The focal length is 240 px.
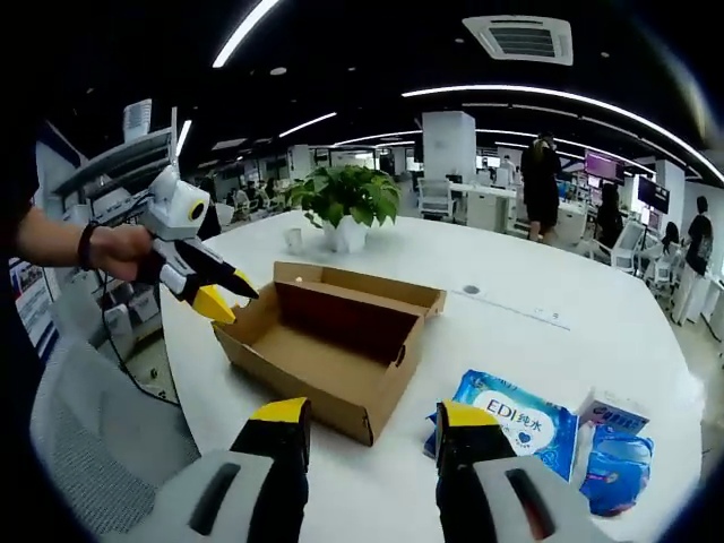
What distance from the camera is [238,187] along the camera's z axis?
194.77 inches

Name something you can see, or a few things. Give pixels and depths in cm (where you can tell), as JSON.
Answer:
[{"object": "wipes pack", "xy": [515, 421], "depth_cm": 20.3}, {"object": "small white carton", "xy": [611, 410]}]

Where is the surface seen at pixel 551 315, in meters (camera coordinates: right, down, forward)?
(0.392, 0.055, 0.418)

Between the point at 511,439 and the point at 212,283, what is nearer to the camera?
the point at 511,439

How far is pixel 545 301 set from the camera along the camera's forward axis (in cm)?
46.5

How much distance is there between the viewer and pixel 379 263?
703 millimetres

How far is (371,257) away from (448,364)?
1.568 ft

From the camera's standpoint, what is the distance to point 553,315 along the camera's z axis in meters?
0.417

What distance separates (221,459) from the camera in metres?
0.050

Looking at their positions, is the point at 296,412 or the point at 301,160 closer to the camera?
the point at 296,412

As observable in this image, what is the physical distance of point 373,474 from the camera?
202 millimetres

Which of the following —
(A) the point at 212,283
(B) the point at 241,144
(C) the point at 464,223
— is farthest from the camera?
(B) the point at 241,144

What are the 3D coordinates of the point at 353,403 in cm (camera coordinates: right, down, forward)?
(-1.7, 10.2, 19.8)

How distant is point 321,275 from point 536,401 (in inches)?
19.78

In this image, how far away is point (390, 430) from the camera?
0.253 m

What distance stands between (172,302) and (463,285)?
0.863m

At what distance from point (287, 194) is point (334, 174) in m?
0.183

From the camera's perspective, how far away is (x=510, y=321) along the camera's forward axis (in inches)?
16.38
